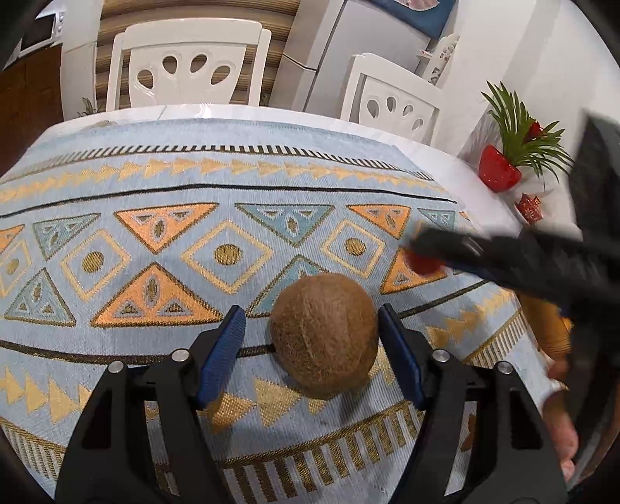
Prompt: What is the depth value of the spot at (457, 166)?
Response: Approximately 547 mm.

Prompt: For the spot at (421, 106) and the spot at (319, 334), whose distance to the camera is larger?
Response: The spot at (421, 106).

Prompt: How far is the coconut at (324, 335) from where the picture was taken?
Response: Approximately 97 mm.

Prompt: Does the spot at (278, 401) appear closer to the camera than the spot at (169, 176) in this picture? Reply YES or NO.
Response: YES.

Prompt: What's the range from the camera to the spot at (345, 433)?
Response: Approximately 103 mm.

Prompt: Along the viewing direction, how far away is the spot at (369, 358)?
Response: Approximately 101 mm.

Prompt: Quick check: how far is the coconut at (324, 335) from the spot at (457, 166)?
Response: Approximately 658 mm.

